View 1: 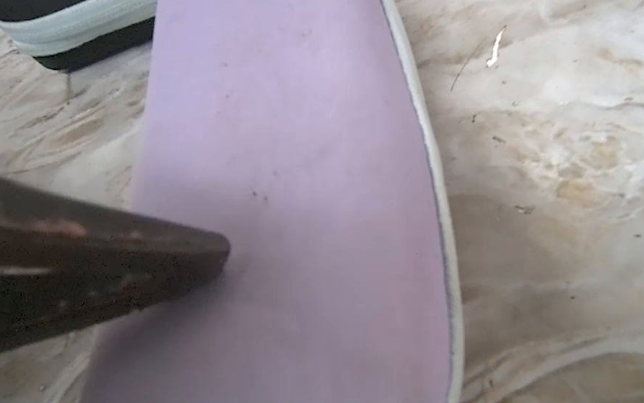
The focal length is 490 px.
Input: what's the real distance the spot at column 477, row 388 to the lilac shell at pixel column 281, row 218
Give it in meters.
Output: It comes to 0.060 metres.
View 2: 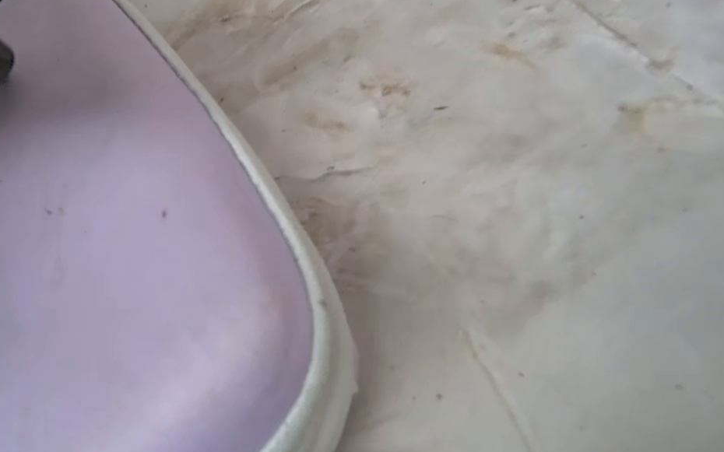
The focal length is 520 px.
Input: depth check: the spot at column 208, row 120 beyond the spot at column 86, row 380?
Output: Yes.
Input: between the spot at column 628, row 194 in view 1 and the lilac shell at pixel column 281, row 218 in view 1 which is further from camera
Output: Looks like the spot at column 628, row 194 in view 1.
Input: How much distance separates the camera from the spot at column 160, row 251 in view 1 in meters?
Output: Looks like 0.078 metres.
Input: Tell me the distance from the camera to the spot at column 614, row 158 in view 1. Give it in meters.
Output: Its depth is about 0.132 metres.
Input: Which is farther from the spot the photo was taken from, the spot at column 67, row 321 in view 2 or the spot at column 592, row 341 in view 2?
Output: Probably the spot at column 592, row 341 in view 2.
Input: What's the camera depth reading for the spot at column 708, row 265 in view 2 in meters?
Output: Somewhere near 0.118 metres.
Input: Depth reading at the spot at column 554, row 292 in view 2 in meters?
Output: Approximately 0.121 metres.
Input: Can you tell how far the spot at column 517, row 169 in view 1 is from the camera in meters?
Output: The camera is 0.142 metres from the spot at column 517, row 169 in view 1.
